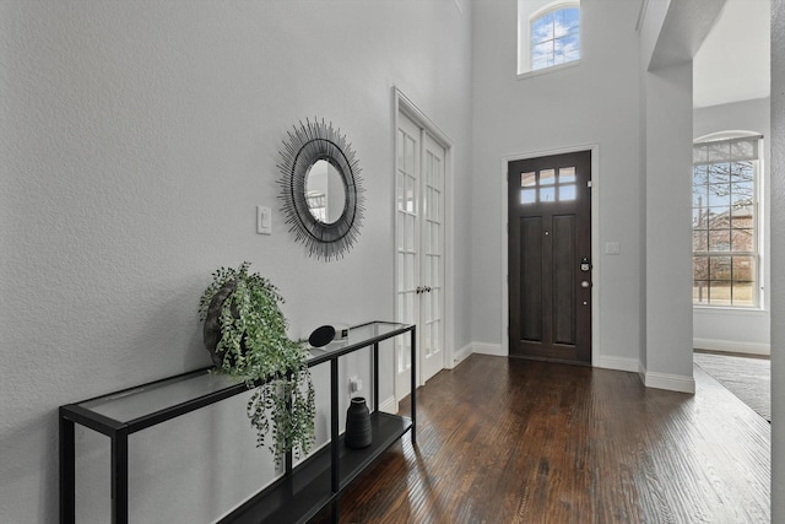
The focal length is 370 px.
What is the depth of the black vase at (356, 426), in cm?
187.0
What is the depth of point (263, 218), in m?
1.564
